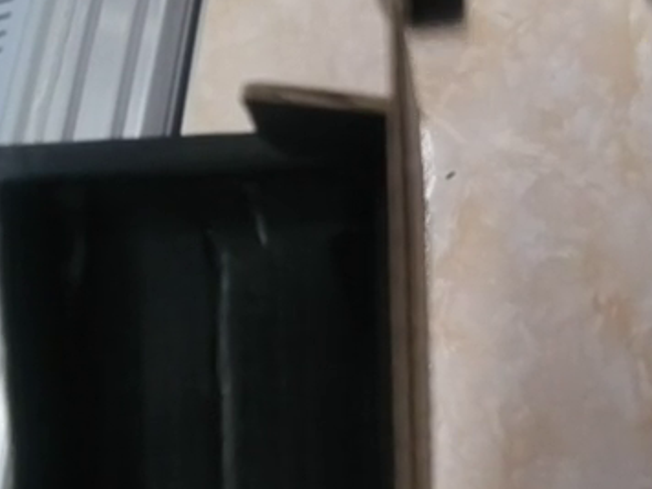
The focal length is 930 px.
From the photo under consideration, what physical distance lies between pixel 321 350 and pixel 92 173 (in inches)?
2.45

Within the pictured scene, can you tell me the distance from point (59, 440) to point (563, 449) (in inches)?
6.28

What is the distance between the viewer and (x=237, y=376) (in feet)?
0.683

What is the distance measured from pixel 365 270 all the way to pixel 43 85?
297mm

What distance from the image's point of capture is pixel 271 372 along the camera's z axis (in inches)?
8.16

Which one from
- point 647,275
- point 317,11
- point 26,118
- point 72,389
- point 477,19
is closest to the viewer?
point 72,389

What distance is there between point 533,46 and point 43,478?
0.231 m

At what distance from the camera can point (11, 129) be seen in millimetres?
447

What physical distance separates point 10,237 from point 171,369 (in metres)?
0.046

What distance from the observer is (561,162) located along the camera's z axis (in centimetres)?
31.5

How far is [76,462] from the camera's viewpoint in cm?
20.3

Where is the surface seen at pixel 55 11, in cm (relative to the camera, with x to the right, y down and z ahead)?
(-13.9, -11.7, 46.1)

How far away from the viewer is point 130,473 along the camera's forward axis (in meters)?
0.207

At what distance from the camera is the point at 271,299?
20.8cm

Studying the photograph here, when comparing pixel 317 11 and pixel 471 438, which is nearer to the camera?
pixel 471 438

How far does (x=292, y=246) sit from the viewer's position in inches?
8.18

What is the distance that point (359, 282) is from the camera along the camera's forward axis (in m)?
0.204

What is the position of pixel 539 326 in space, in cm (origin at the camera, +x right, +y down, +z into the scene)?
(7.0, 2.7, 30.2)

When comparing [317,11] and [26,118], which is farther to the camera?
[26,118]

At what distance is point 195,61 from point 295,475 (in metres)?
0.249

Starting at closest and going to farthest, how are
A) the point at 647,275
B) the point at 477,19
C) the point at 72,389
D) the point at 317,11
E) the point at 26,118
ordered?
the point at 72,389 < the point at 647,275 < the point at 477,19 < the point at 317,11 < the point at 26,118

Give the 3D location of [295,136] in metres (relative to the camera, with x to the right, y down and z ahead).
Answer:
(-0.006, -0.021, 0.185)

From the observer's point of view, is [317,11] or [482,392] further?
[317,11]
